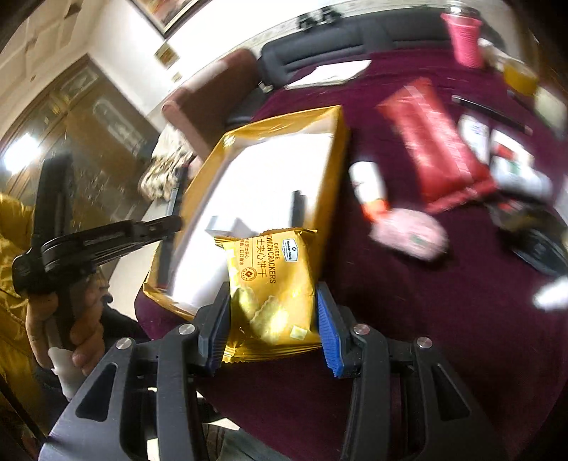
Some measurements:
1. distance camera point [136, 89]
(Unit: m) Number only.
2.026
2. Is point [447, 309] in excess of 0.2 m from the lens? Write 1 for yes and 0 for no.
0
3. point [171, 172] or point [141, 123] nearer to camera
point [171, 172]
4. How far away does point [376, 255] sit from the point where this was shot, in m? Number only.
0.182
5. What's the range from the camera to point [433, 282], in m? Number only.
0.142
6. Tell me the distance between point [433, 282] and point [447, 309]. (Unit: m) Number only.
0.027
7. Find the distance between point [376, 255] and point [171, 172]. (Unit: m) Number only.
1.955
8. Judging from the image, how far is point [136, 89] from point [351, 82], in m? Number only.
3.062
